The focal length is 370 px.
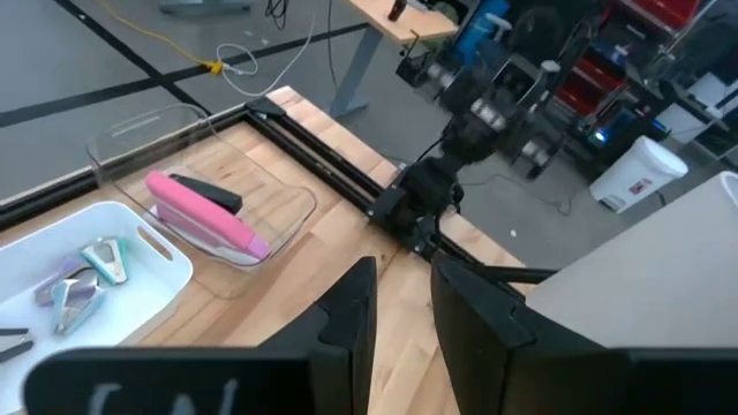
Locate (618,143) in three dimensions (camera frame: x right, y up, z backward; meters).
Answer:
(2.453, 0.673, -3.682)

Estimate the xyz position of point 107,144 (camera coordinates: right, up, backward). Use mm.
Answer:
(-325, 82, -455)

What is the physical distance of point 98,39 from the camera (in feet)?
6.45

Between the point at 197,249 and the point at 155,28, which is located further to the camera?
the point at 155,28

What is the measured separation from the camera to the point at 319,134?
2.626ft

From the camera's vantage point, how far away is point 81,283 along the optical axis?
1.334 ft

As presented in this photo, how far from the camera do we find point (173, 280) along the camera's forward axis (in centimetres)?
44.5

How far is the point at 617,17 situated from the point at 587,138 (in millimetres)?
1309

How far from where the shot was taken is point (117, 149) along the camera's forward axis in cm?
47.0

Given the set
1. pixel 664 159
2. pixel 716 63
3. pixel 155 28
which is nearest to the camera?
pixel 155 28

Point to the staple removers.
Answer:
[103,259]

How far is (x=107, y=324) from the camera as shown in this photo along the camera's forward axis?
1.351 ft

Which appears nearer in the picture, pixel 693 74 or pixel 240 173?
pixel 240 173

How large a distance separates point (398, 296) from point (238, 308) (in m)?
0.26

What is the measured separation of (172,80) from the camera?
6.616 ft

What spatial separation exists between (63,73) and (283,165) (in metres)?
1.73

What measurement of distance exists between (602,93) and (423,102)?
227.4 cm

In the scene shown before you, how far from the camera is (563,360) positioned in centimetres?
4.6
